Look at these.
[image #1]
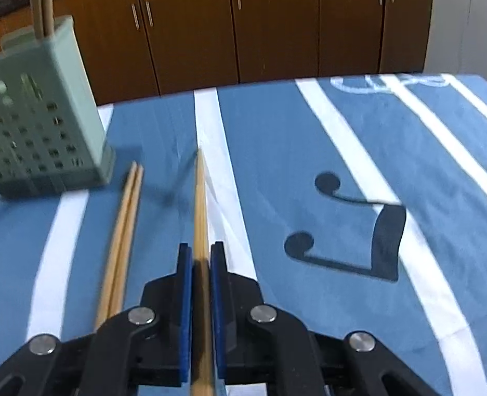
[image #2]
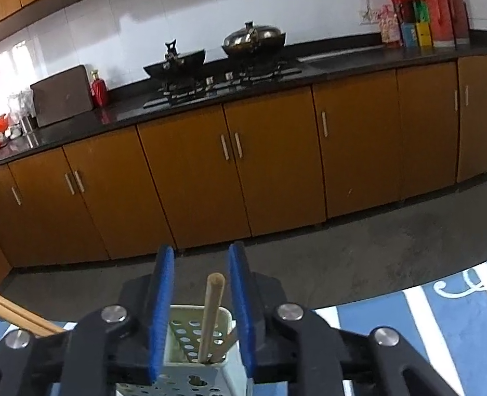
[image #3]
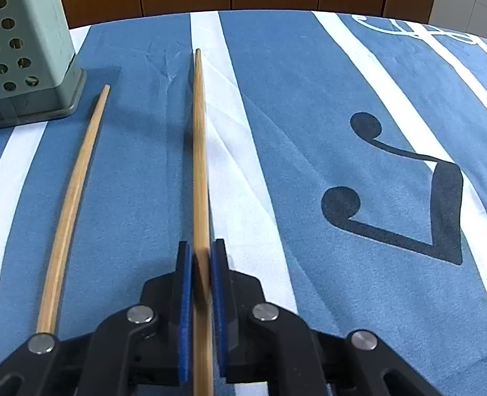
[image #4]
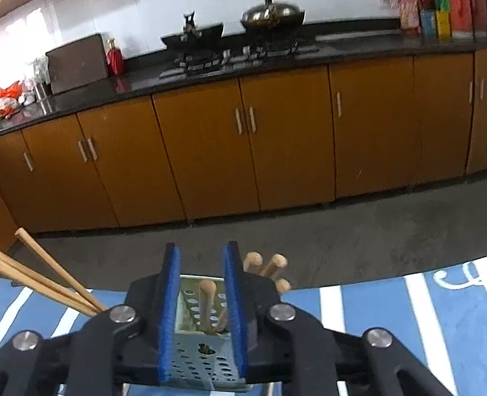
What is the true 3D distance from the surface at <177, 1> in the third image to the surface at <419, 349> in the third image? 134.1 cm
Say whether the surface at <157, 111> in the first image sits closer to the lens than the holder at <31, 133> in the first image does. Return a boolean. False
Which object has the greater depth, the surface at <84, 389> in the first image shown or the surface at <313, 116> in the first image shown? The surface at <313, 116> in the first image shown, I'd say.
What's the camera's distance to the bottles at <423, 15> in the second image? The depth is 138.1 cm.
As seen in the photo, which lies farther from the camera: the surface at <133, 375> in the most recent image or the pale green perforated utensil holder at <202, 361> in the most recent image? The farther one is the pale green perforated utensil holder at <202, 361> in the most recent image.
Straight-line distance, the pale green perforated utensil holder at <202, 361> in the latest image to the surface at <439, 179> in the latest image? Around 163.9 cm, point to point.
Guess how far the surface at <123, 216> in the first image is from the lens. 23.1 cm, roughly.
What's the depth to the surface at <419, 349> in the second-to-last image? About 10.9 cm.
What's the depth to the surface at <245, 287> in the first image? 9.7 cm or so.
